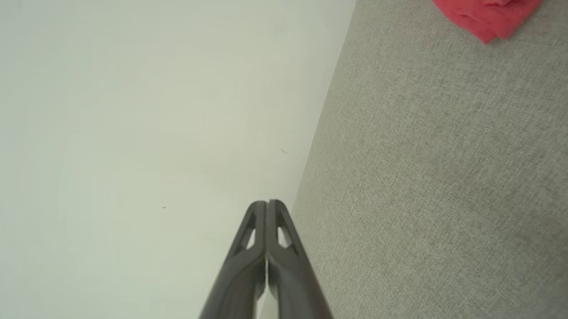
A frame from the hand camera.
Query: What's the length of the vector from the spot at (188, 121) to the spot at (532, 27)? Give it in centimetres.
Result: Around 54.6 cm, point to point.
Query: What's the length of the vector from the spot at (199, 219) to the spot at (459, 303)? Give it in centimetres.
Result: Around 61.5 cm, point to point.
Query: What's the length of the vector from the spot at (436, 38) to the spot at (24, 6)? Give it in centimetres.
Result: Around 62.9 cm, point to point.
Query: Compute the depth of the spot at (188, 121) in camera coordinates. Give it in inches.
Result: Its depth is about 23.6 in.
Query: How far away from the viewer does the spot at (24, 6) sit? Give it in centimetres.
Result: Roughly 48.8 cm.
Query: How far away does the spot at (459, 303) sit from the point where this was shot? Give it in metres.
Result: 0.165 m from the camera.
